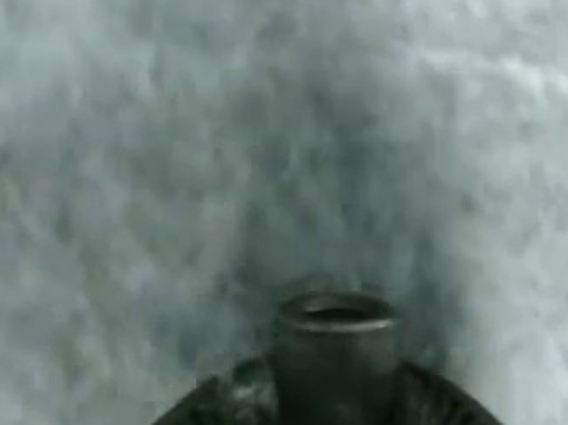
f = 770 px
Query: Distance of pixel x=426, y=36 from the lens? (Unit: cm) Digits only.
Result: 12.2
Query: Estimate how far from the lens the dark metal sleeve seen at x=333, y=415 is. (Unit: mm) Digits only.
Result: 107
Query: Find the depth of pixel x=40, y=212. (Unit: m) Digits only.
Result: 0.122
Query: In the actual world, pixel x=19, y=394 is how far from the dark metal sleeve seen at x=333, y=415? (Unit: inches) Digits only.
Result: 1.8
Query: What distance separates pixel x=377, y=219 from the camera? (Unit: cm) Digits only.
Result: 12.0
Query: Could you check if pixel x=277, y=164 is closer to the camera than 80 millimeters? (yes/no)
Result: no
